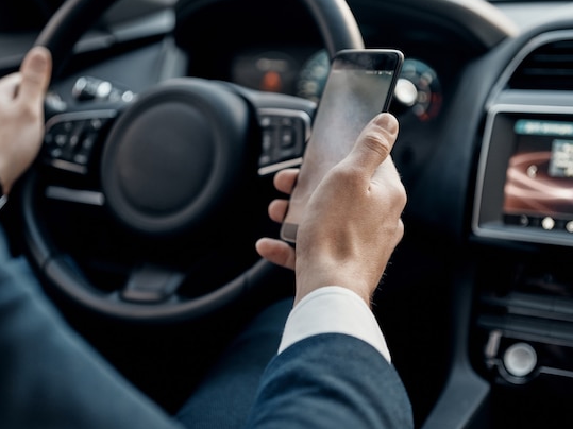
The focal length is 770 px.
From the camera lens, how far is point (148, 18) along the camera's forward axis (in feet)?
5.48

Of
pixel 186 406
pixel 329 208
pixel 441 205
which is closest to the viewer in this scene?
pixel 329 208

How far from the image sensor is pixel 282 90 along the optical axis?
4.78 ft

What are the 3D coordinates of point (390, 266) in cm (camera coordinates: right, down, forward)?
(11, 5, 79)

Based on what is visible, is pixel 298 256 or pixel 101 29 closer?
pixel 298 256

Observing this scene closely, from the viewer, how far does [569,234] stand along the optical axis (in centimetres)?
100

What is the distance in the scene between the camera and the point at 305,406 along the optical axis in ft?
1.64

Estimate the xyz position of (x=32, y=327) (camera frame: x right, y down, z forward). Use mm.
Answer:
(-130, 58, 394)

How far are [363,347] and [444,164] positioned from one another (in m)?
0.64

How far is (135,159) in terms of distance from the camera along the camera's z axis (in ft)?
3.30

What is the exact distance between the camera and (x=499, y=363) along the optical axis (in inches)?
42.5

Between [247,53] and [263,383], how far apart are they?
101 cm

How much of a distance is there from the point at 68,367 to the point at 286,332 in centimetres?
22

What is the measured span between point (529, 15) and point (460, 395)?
2.06ft

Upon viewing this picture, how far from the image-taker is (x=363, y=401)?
1.68 ft

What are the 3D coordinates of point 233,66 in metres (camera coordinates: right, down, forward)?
(-0.10, -0.28, 1.48)

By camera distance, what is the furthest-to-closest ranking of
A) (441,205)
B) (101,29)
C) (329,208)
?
(101,29) > (441,205) > (329,208)

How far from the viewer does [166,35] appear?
1592 mm

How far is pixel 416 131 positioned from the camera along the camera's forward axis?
1225 mm

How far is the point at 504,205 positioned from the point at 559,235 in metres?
0.08

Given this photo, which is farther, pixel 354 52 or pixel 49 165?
pixel 49 165

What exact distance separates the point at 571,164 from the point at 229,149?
0.45m

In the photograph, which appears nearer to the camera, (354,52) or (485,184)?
(354,52)
